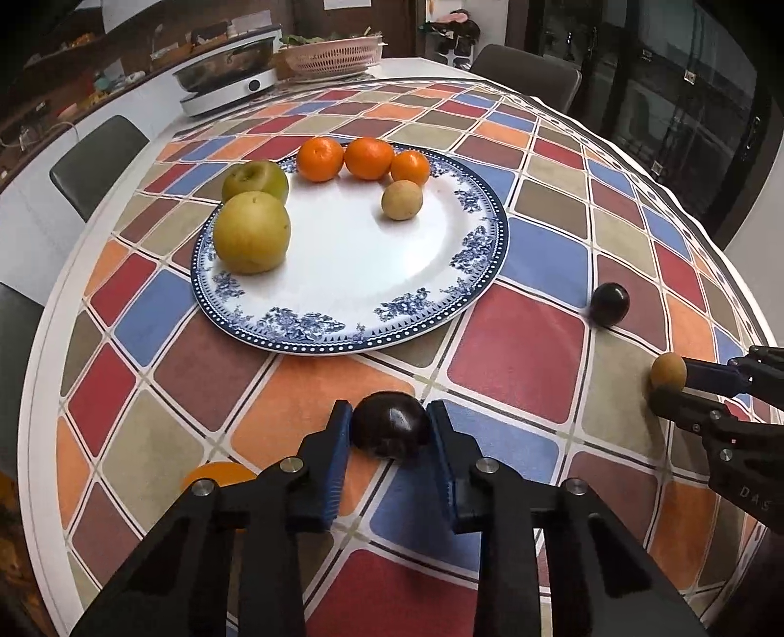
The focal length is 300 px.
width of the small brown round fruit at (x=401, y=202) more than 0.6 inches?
yes
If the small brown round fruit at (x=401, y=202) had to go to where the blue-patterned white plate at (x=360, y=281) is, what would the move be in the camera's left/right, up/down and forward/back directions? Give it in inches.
left by 0.9; down by 2.2; back by 0.5
